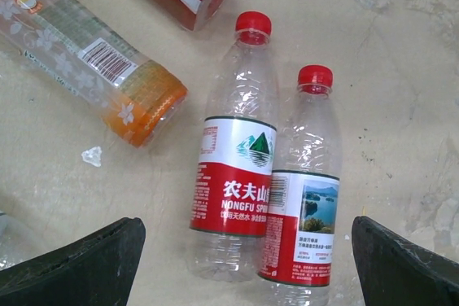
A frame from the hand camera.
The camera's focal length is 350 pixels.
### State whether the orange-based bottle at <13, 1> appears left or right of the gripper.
The answer is left.

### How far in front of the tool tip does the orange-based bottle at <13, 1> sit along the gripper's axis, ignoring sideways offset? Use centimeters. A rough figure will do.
That'd be 16 cm.

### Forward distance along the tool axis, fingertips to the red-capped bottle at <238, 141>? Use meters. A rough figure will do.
About 0.11 m, forward only.

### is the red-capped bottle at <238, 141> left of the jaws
Yes.

